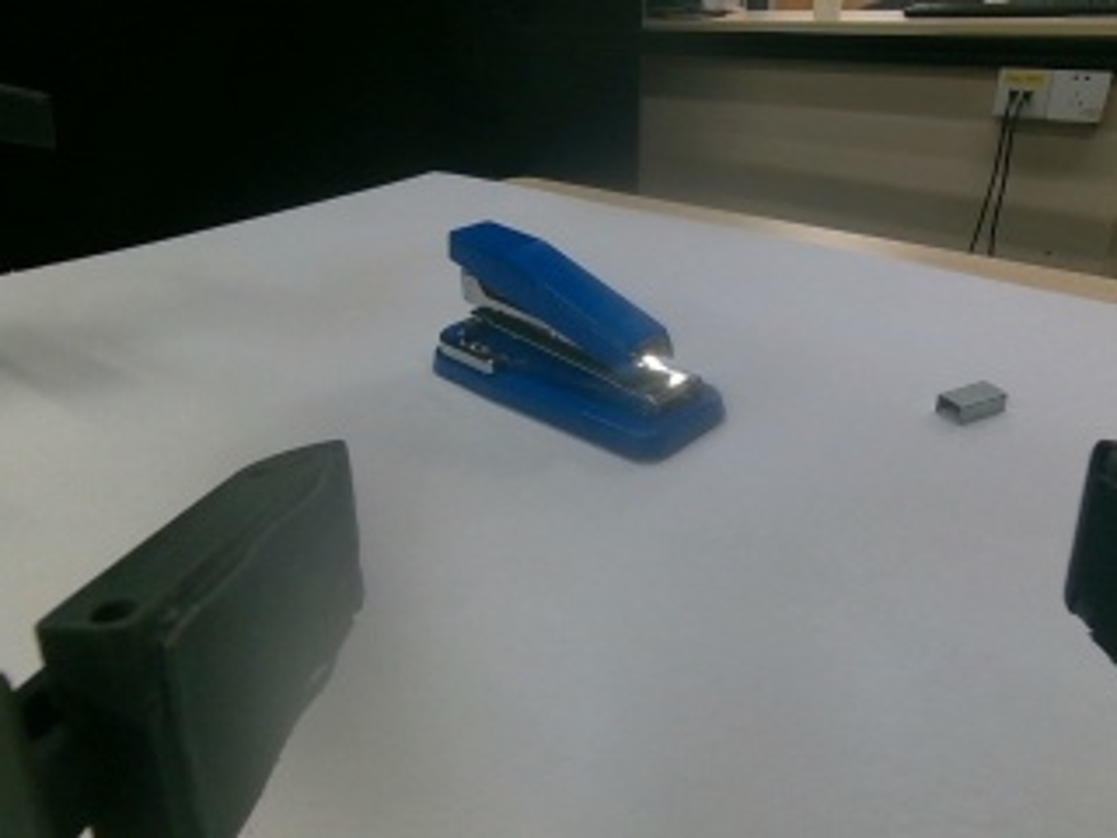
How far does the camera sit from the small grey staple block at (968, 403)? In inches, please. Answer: 11.2 inches
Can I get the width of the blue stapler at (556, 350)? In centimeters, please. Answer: 5.8 centimeters
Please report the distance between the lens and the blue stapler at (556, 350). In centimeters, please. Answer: 30.1 centimeters
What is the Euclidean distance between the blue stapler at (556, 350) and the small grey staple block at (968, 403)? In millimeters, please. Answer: 159 millimeters
